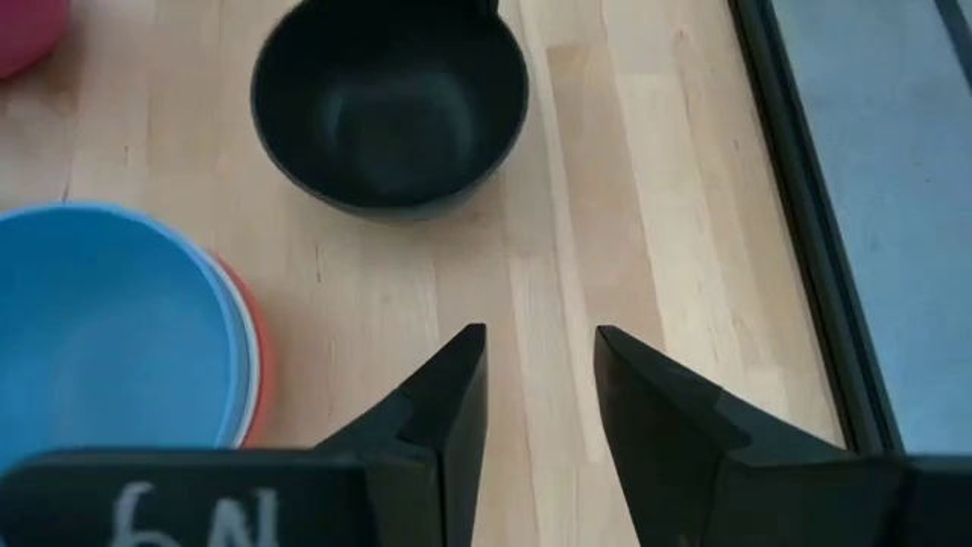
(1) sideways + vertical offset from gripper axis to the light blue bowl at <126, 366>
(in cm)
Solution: Left by 21.1 cm, down by 9.0 cm.
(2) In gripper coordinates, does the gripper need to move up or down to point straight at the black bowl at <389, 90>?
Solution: Up.
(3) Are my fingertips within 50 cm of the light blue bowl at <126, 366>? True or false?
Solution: True.
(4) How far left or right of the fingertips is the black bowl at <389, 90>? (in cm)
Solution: Left by 7.6 cm.
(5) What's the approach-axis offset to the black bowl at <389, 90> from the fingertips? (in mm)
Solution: 256 mm.
